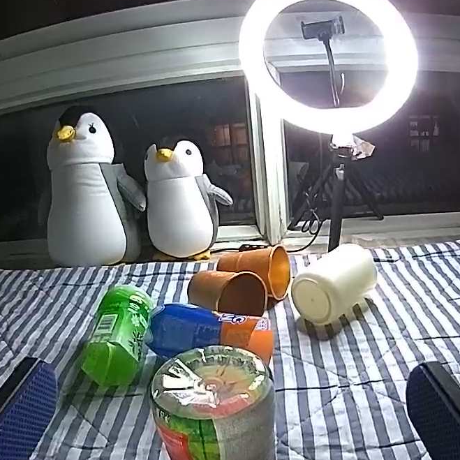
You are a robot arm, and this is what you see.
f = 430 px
(1) To grasp the green bottle, what opening width is needed (millimetres)? Return JSON.
Solution: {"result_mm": 57}
(2) Depth to the green bottle, please. Give it in millimetres. Return JSON.
Solution: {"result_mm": 423}
(3) Q: distance between the green bottle at (109, 358) and the cup at (225, 292) (millimetres)? Return JSON.
Solution: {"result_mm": 163}
